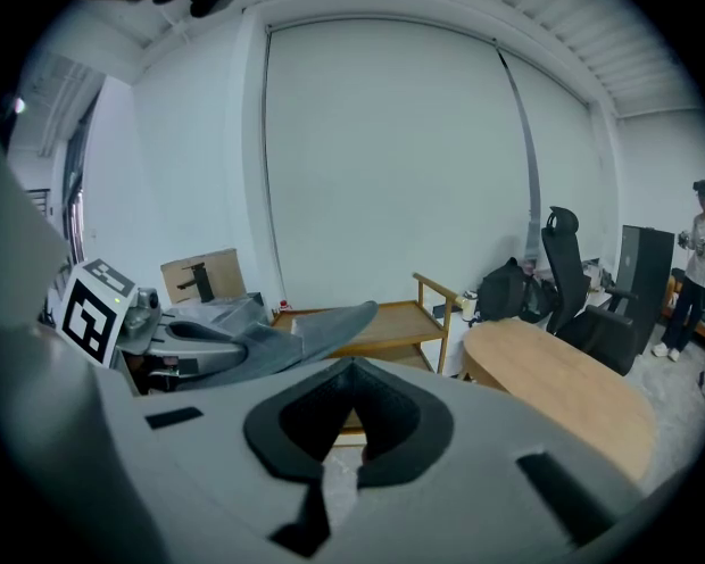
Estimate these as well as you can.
The distance between the lens and the spot at column 323, row 262 is 87.2 centimeters.
In camera coordinates, the spot at column 317, row 295 has a depth of 92.2 centimeters.
The distance between the lens and the spot at column 208, row 357 is 13.1 centimeters.
The distance between the lens and the spot at column 387, row 237 is 85.3 centimeters.
From the lens, the spot at column 433, row 364 is about 88.4 centimeters away.
The spot at column 317, row 215 sits 80.3 centimeters from the camera.
The real-world distance between the spot at column 341, row 226 and the spot at column 317, row 215 is approximately 13.2 centimeters.
The spot at column 341, row 226 has a depth from the camera of 82.5 centimeters.
